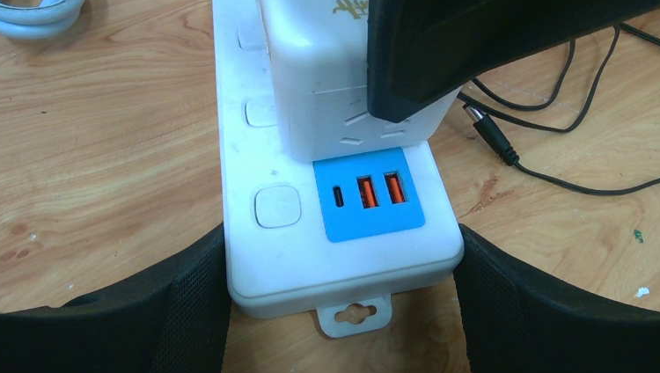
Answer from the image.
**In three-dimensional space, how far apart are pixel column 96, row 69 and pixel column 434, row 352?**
roughly 207 millimeters

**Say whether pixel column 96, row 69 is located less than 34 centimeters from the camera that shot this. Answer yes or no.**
yes

